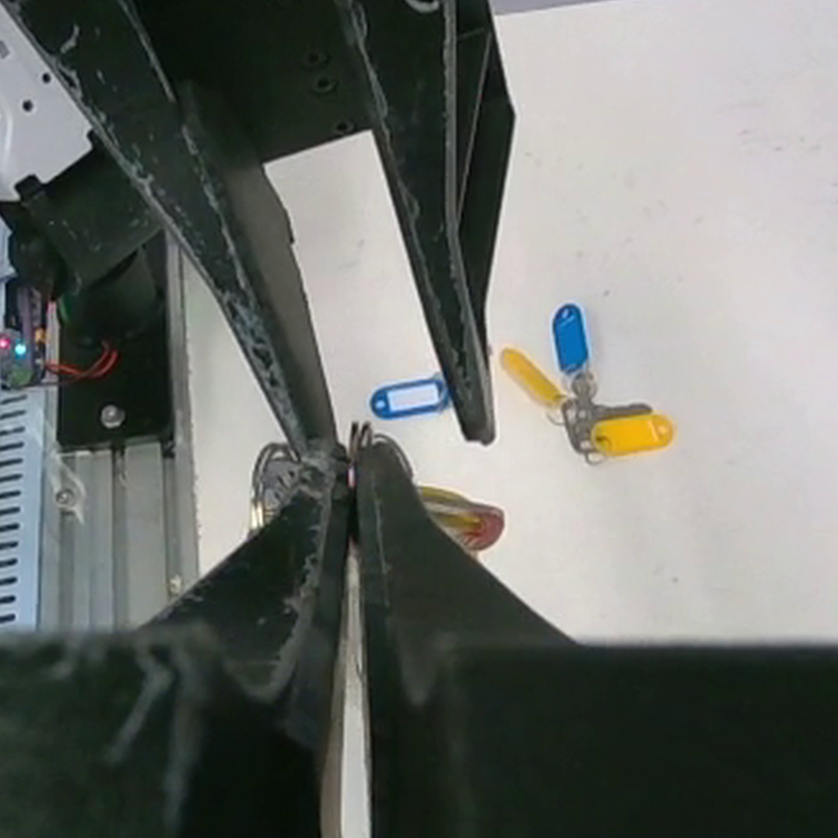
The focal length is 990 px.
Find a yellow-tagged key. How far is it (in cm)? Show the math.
Location: (630, 434)
Edge pixels: (592, 440), (673, 428)
Size in the image = sqrt((673 - 592)**2 + (440 - 428)**2) = 82 px
Physical size ~ 4.7 cm
Distance from the camera = focal length * physical size / size in the image = 990 * 4.7 / 82 = 56.7 cm
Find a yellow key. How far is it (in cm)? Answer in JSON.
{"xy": [518, 362], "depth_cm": 60.3}
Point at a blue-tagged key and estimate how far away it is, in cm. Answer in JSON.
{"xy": [403, 401], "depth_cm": 59.5}
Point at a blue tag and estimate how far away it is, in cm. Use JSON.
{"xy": [569, 319], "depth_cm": 61.0}
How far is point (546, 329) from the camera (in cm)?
62.4
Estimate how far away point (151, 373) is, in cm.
61.4
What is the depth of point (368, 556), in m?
0.100
